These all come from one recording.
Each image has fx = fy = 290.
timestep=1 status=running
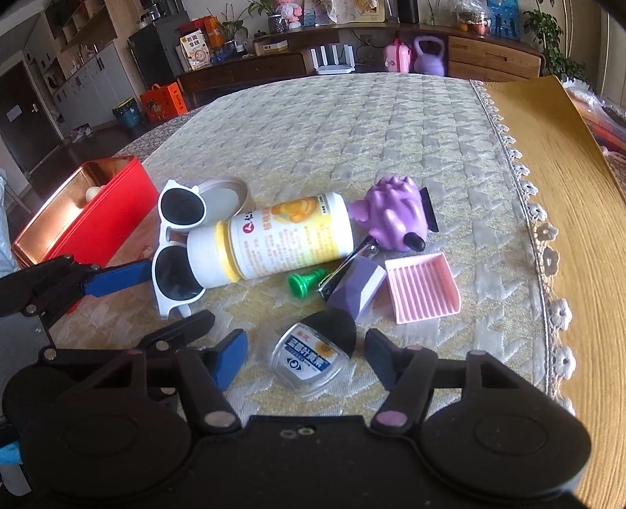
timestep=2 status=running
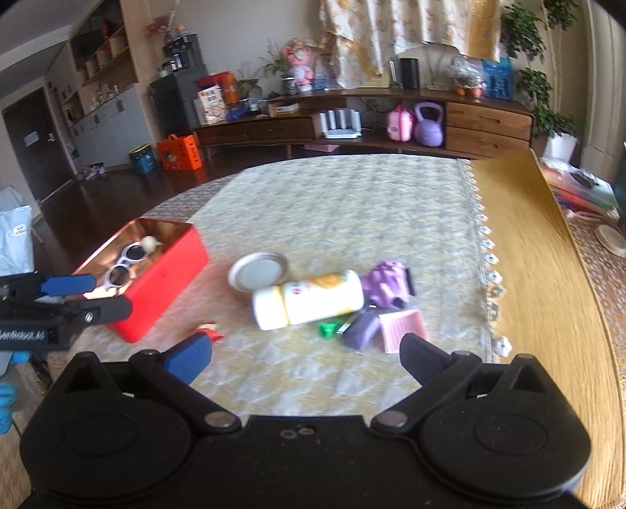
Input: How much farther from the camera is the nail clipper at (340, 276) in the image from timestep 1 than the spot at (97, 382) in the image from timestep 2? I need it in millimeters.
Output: 122mm.
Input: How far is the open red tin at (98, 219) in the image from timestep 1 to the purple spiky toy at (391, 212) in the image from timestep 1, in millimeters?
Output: 272mm.
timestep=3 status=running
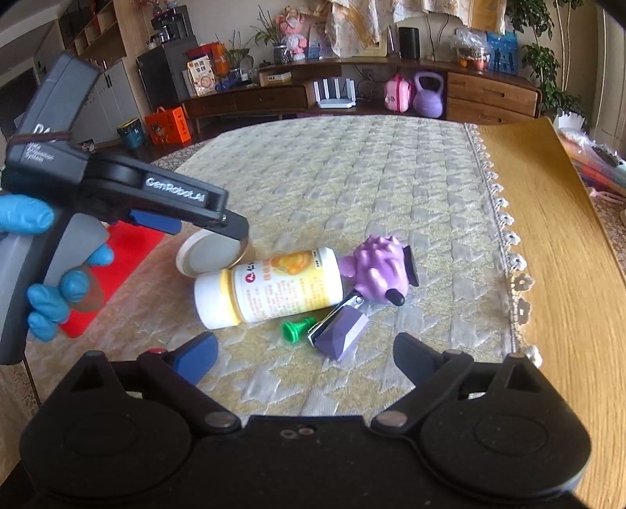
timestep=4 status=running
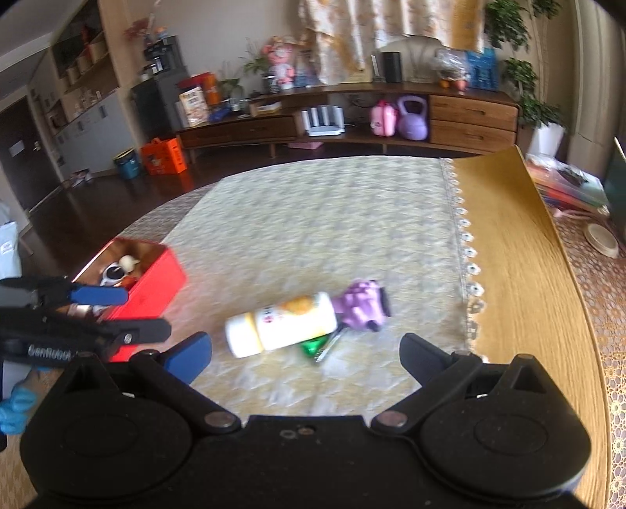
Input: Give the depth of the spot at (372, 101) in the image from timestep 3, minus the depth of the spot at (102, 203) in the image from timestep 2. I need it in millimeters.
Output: -735mm.
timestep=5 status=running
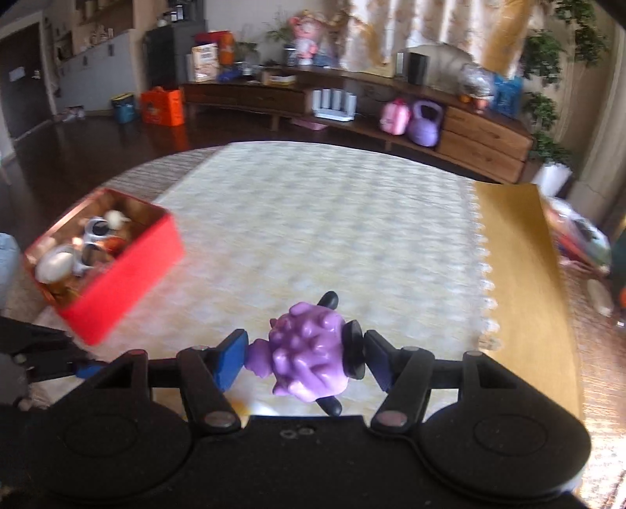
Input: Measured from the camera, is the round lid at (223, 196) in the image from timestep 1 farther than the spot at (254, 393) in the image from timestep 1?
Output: Yes.
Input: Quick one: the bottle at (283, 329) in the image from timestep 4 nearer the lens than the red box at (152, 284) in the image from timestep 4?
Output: Yes.
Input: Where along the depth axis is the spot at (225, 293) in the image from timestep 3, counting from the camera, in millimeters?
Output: 201mm.
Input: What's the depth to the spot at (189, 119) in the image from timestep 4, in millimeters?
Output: 2035mm.
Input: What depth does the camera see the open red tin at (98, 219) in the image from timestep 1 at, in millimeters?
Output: 237mm.
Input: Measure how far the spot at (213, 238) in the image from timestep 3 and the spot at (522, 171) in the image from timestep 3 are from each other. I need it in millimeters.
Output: 443mm.
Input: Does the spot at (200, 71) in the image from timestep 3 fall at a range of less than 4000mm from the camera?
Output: Yes.
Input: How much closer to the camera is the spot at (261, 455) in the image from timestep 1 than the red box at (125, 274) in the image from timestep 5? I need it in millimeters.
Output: 225mm.
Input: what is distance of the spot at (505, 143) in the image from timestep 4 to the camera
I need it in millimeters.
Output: 1208mm.
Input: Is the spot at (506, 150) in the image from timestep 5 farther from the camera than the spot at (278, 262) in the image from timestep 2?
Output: Yes.
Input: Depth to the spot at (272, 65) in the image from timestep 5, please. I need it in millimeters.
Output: 1660mm.
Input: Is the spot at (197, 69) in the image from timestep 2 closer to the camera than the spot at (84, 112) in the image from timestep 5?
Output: Yes.
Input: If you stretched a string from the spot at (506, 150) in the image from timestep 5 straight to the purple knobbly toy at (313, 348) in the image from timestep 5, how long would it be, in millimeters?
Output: 1657mm.
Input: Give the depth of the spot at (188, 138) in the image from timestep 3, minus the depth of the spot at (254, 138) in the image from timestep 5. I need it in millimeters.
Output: 339mm.
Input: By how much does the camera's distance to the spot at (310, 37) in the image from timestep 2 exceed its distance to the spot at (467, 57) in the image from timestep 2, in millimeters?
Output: 386mm.
